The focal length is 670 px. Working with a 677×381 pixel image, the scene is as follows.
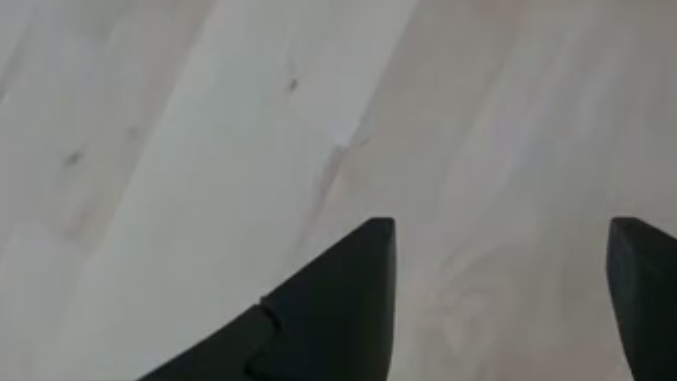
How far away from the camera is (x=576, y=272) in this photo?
10.43 inches

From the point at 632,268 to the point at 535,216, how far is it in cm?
18.7

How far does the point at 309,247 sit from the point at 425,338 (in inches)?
2.55

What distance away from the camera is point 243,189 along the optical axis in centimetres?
31.9

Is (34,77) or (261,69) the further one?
(34,77)

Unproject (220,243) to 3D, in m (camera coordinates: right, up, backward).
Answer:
(-0.052, -0.023, -0.321)

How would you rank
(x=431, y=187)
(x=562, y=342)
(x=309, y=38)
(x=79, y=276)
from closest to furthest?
(x=562, y=342) → (x=431, y=187) → (x=309, y=38) → (x=79, y=276)

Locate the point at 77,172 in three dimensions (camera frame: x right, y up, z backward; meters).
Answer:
(-0.125, 0.010, -0.350)

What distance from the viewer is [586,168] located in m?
0.27

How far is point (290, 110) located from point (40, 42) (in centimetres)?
14.4

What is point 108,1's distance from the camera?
35.1cm

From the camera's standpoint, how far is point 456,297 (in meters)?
0.28

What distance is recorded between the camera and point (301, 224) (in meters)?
0.31

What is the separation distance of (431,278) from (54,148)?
0.656 feet

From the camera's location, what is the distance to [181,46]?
0.34 metres

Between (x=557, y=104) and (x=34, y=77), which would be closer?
(x=557, y=104)

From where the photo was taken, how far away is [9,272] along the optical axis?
36.0 cm

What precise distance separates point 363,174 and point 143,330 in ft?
0.41

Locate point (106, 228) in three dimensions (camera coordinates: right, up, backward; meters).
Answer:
(-0.108, -0.017, -0.343)

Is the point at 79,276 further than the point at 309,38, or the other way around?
the point at 79,276

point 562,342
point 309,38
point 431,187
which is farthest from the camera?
point 309,38

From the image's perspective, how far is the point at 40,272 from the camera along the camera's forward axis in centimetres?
35.4

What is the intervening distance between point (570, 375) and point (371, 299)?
21.0cm
